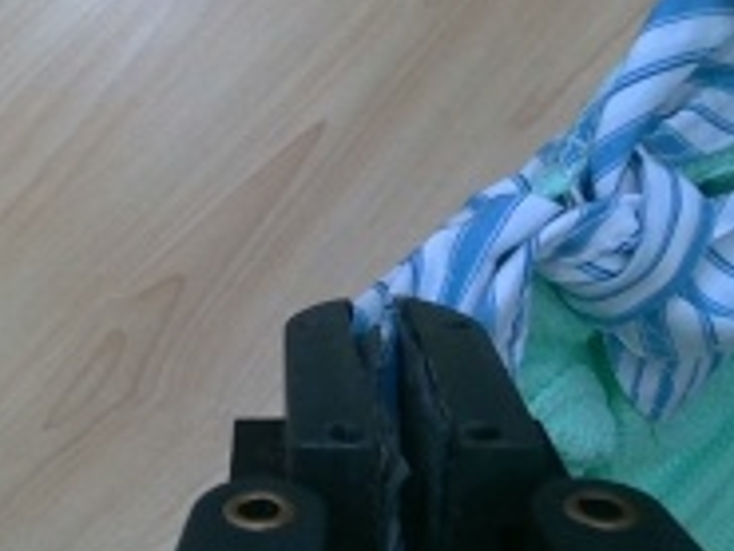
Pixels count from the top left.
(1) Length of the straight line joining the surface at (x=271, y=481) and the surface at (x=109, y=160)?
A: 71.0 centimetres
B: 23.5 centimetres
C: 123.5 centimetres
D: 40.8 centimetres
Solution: B: 23.5 centimetres
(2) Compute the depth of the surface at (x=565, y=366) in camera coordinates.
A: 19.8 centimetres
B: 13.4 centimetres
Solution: B: 13.4 centimetres
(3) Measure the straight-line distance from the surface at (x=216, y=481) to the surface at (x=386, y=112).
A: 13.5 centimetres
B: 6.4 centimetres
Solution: A: 13.5 centimetres
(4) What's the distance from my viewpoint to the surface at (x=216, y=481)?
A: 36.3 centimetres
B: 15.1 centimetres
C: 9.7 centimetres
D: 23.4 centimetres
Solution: D: 23.4 centimetres
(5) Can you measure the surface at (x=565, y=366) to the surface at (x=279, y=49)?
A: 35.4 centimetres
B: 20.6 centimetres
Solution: B: 20.6 centimetres
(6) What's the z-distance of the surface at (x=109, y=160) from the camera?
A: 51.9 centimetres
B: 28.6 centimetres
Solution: B: 28.6 centimetres
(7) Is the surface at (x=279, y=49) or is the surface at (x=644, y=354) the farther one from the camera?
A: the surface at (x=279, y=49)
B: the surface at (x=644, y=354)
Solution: A: the surface at (x=279, y=49)
